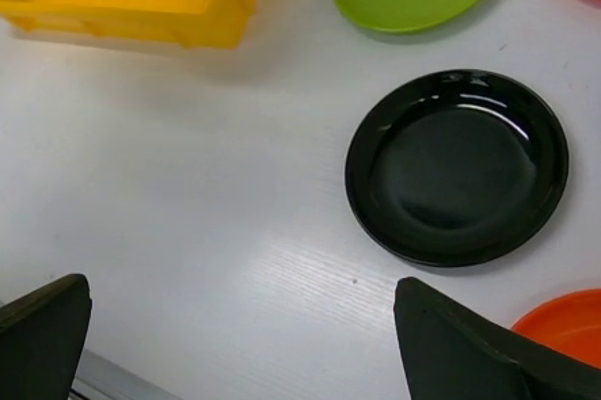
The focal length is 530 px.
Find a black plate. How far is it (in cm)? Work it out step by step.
Location: (457, 166)
Endpoints: (346, 168), (567, 168)
Span in pixels = 567 - 346 = 221 px
True span ~ 15.0 cm
Depth = focal length * true span / span in pixels = 530 * 15.0 / 221 = 36.0 cm
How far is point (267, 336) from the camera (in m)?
0.414
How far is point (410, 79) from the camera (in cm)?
42.6
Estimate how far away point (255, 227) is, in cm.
44.6
